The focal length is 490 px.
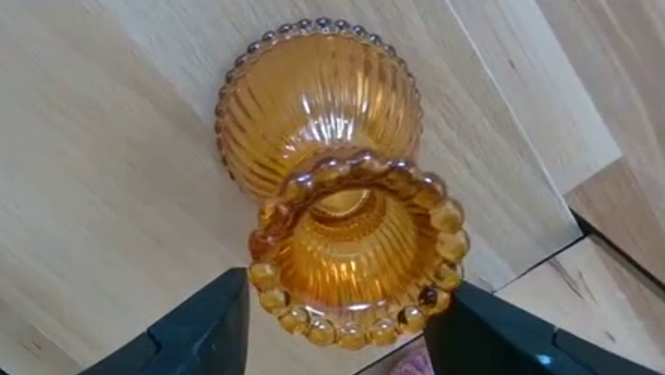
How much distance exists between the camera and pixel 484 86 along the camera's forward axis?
6.85 inches

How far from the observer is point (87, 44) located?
15.4 centimetres

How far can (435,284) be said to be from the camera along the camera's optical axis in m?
0.093

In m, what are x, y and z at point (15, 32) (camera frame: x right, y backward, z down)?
(-0.102, -0.149, -0.050)

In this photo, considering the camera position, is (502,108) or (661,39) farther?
(661,39)

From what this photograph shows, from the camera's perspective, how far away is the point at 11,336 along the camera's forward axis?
238 mm

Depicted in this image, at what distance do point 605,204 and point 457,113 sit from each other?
0.396ft

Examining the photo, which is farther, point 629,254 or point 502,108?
point 629,254

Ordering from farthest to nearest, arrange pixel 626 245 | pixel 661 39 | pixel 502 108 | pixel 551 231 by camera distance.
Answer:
1. pixel 626 245
2. pixel 661 39
3. pixel 551 231
4. pixel 502 108

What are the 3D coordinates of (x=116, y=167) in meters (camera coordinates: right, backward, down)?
(-0.078, -0.170, -0.007)

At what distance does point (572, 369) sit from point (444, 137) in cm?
12.2

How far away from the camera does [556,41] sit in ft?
0.705

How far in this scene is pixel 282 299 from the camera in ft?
0.292

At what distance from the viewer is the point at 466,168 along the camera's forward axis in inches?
7.27

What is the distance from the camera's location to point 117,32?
15.3 centimetres

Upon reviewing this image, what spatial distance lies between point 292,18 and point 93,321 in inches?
5.65

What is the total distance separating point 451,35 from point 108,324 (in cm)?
17.3
